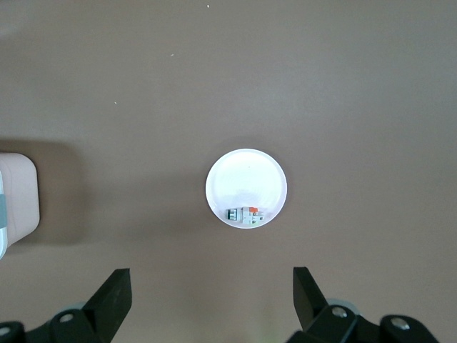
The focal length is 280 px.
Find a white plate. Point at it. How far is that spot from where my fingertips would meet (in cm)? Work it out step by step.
Where the fingertips would meet: at (212, 273), depth ≈ 16.4 cm
White plate: at (245, 178), depth ≈ 64.0 cm
Forward = object depth − fingertip depth = 64.0 − 16.4 = 47.6 cm
Right of the fingertips ≈ 4.7 cm
Down from the fingertips ≈ -4.7 cm
Total distance = √(forward² + right² + down²) = √(47.6² + 4.7² + (-4.7)²) = 48.1 cm
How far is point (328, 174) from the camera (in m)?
0.64
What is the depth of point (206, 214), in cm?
65.7
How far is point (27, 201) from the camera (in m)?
0.61
